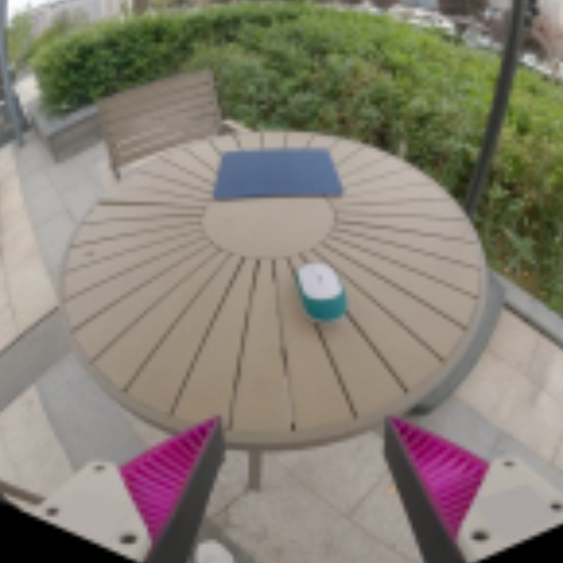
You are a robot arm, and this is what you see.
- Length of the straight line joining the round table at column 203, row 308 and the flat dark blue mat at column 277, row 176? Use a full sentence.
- The straight-line distance between the round table at column 203, row 308 and the flat dark blue mat at column 277, row 176 is 35.9 centimetres.
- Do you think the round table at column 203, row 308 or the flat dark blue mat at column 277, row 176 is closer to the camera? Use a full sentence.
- Comparing how far the round table at column 203, row 308 and the flat dark blue mat at column 277, row 176 are from the camera, the nearer is the round table.
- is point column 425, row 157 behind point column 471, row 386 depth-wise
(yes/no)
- yes
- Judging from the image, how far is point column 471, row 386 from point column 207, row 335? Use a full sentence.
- In the real scene, point column 471, row 386 and point column 207, row 335 are separated by 115.1 centimetres, point to point.
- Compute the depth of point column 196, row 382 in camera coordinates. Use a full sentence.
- The distance between the lens and point column 196, row 382 is 38.5 centimetres.
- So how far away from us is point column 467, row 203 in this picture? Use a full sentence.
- The range from the camera to point column 467, row 203 is 104.8 centimetres.
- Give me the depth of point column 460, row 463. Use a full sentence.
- In this image, the depth of point column 460, row 463 is roughly 9.6 centimetres.
